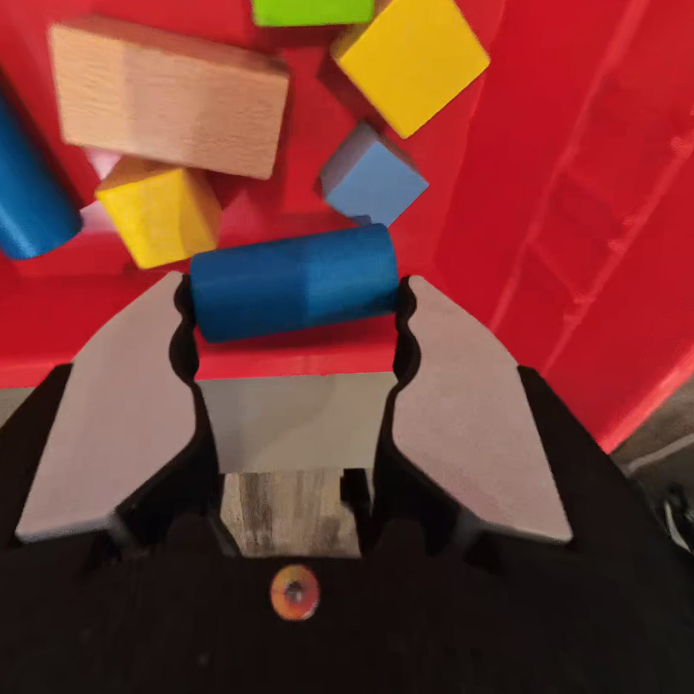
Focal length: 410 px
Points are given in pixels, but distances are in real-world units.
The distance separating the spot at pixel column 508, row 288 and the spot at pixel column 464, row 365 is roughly sixty-two millimetres.
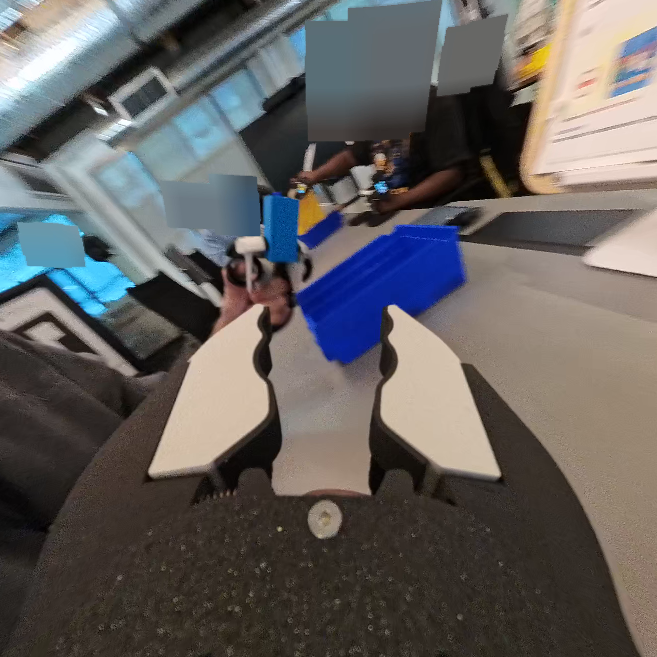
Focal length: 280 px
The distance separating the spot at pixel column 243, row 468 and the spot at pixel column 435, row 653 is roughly forty-seven millimetres.
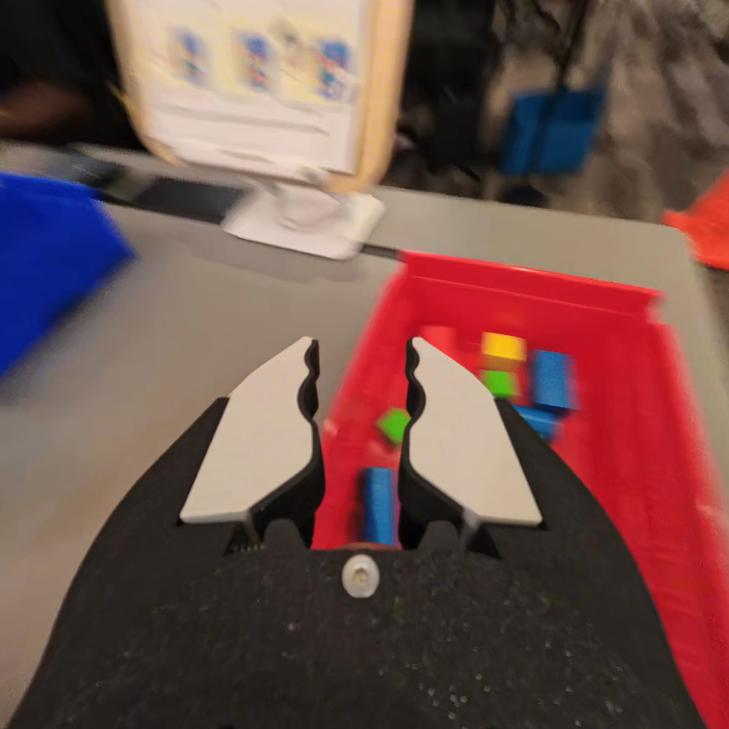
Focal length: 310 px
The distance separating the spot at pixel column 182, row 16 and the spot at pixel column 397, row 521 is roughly five hundred fifty-one millimetres.
